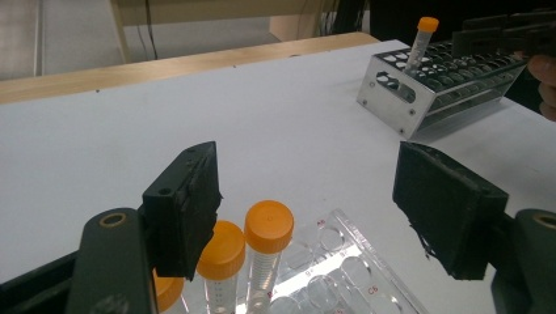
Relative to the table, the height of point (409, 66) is 73 millimeters.
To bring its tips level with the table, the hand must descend 139 millimeters.
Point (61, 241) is 0 millimeters above the table.
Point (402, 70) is 72 millimeters above the table.
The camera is 220 millimeters above the table.
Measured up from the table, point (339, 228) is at 70 millimeters.
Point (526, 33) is 153 millimeters above the table.
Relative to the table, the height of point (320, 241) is 69 millimeters.
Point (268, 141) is 0 millimeters above the table.
